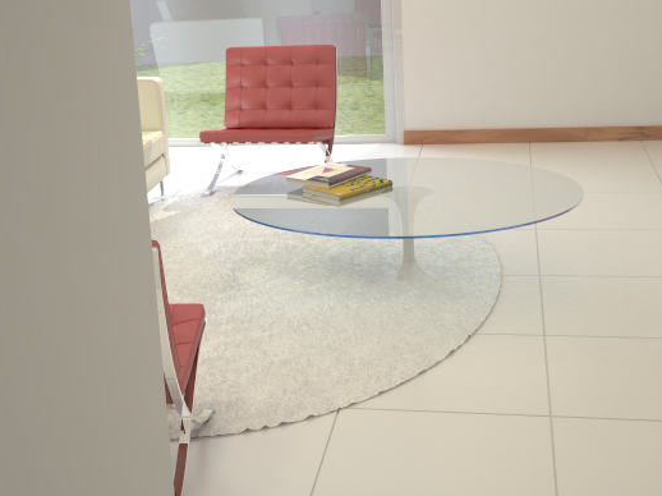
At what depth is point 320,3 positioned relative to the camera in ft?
25.1

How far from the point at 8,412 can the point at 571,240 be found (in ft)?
15.0

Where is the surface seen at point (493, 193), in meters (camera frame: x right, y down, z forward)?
(0.70, -0.24, 4.97)

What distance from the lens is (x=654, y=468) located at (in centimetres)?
350

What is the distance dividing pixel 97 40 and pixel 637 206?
16.2ft

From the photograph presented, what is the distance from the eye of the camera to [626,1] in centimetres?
731

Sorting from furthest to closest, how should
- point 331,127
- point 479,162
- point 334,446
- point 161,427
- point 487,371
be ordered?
point 331,127
point 479,162
point 487,371
point 334,446
point 161,427

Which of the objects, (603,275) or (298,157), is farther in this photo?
(298,157)

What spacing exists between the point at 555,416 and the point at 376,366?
2.30 feet

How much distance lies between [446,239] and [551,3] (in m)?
2.44

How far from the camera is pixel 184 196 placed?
672cm

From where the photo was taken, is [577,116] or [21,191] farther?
[577,116]

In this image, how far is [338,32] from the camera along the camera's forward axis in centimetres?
770

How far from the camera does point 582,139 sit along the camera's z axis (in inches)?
300

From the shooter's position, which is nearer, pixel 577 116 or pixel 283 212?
pixel 283 212

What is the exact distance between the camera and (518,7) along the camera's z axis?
742 cm

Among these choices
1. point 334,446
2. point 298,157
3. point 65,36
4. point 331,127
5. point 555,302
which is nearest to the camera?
point 65,36

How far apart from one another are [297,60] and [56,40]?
5.53 meters

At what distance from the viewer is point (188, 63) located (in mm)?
7915

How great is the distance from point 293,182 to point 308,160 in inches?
91.1

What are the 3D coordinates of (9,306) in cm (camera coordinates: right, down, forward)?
(-37, 7, 129)

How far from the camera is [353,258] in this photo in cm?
545

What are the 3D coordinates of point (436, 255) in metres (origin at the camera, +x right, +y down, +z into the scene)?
(0.49, 0.03, 5.45)
